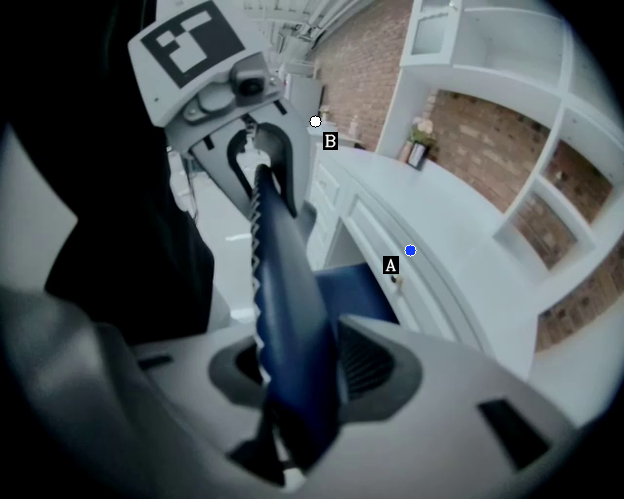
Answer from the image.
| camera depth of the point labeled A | 24.7 centimeters |
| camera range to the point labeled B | 206.0 centimeters |
